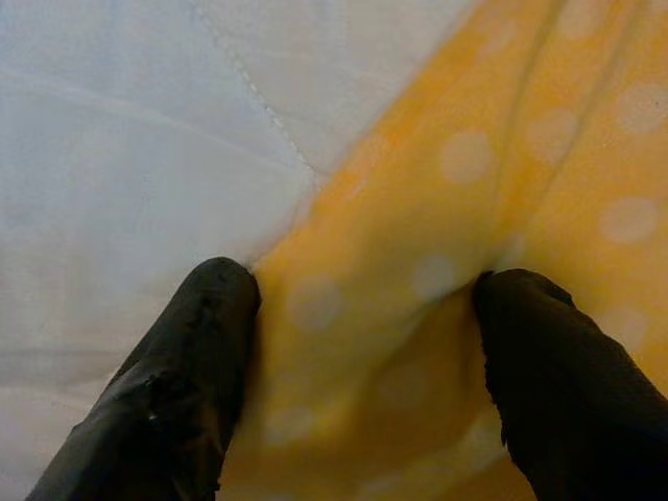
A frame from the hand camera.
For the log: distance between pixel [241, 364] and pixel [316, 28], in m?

My estimate is 0.074m.

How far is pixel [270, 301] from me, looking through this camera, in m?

I'd say 0.094m.

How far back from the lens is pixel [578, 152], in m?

Pixel [578, 152] sits about 0.092m away.

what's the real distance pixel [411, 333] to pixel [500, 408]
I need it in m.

About 0.023m apart.

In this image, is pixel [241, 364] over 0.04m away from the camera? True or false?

True.

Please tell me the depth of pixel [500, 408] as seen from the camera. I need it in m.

Approximately 0.083m.

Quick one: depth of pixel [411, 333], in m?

The camera is 0.092m from pixel [411, 333].

